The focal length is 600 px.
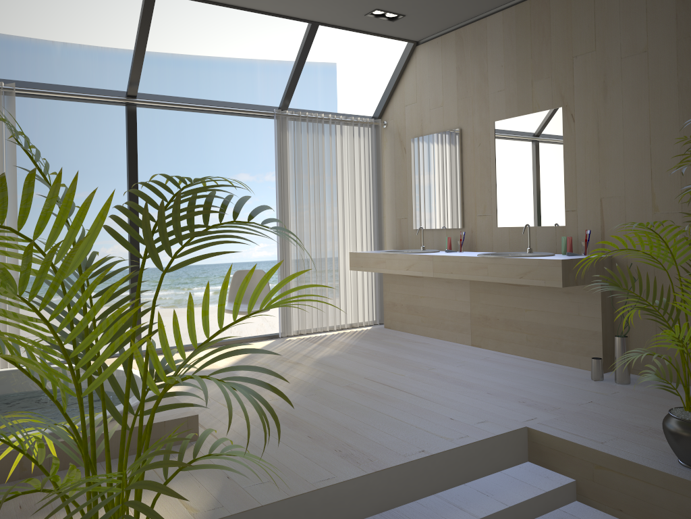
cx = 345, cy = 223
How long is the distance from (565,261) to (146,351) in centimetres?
307

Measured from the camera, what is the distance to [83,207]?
1092 millimetres

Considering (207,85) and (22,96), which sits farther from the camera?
(207,85)

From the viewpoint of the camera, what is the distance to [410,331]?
5.62 m

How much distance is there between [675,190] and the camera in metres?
3.67

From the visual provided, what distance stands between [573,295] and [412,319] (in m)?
1.79

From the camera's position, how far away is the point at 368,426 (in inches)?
119

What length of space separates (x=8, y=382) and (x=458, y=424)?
9.19 ft

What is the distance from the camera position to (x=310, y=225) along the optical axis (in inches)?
223

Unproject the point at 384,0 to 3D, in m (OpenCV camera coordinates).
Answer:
(0.30, -1.72, 4.61)

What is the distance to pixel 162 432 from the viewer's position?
278 cm

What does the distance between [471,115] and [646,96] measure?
1545mm

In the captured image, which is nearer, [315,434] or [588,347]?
[315,434]

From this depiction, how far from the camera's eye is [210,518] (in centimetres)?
209

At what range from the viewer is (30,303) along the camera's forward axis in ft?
3.24

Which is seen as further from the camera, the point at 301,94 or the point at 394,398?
the point at 301,94

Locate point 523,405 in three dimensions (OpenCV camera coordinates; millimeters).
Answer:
(982, 1004, 3297)

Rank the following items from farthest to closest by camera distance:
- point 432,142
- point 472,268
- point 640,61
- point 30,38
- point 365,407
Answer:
point 30,38, point 432,142, point 472,268, point 640,61, point 365,407

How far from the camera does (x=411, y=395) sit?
3.55 m

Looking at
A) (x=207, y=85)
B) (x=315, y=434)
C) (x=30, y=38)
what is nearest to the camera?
(x=315, y=434)

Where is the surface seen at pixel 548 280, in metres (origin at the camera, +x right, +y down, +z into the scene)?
(1.30, 0.36, 3.83)

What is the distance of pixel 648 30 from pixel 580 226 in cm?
135

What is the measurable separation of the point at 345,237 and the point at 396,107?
140 cm
